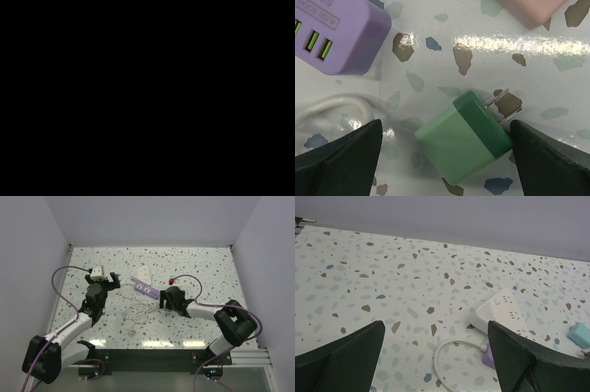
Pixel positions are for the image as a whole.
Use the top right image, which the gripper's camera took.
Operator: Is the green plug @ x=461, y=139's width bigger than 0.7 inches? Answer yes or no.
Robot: yes
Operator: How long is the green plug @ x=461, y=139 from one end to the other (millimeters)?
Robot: Approximately 67 millimeters.
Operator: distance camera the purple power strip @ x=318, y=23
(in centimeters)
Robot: It's roughly 13.1 centimeters from the lens.
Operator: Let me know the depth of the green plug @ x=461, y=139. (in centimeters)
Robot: 14.0 centimeters, roughly.
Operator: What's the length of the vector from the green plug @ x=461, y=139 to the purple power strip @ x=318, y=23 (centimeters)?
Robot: It's about 10.5 centimeters.
